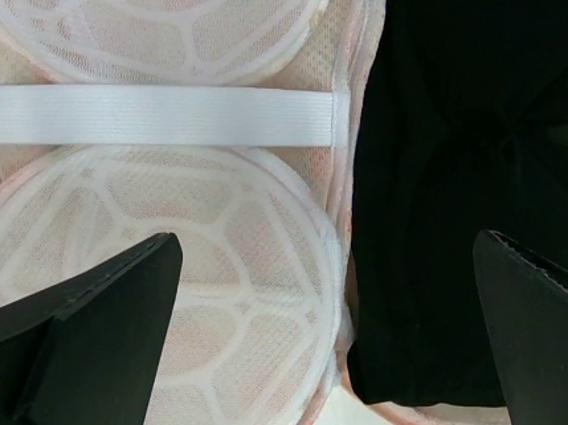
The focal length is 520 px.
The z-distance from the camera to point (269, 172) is 20.8 cm.
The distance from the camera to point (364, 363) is 22.7 cm.
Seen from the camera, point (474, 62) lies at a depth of 22.2 cm.
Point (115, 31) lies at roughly 20.4 cm from the camera.
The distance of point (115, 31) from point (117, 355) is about 14.0 cm.
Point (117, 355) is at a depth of 11.2 cm.
